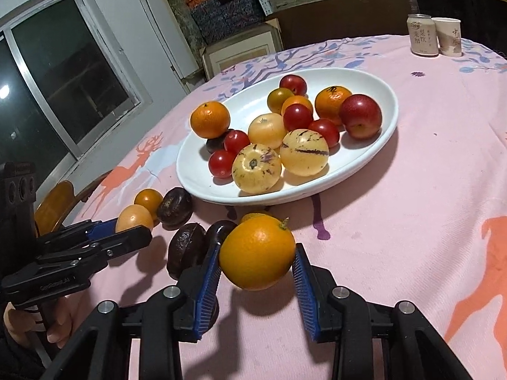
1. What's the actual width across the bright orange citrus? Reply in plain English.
Around 4.4 cm across.
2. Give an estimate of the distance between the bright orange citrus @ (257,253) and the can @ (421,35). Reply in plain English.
roughly 50.5 cm
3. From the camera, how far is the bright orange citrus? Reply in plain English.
Depth: 10.5 cm.
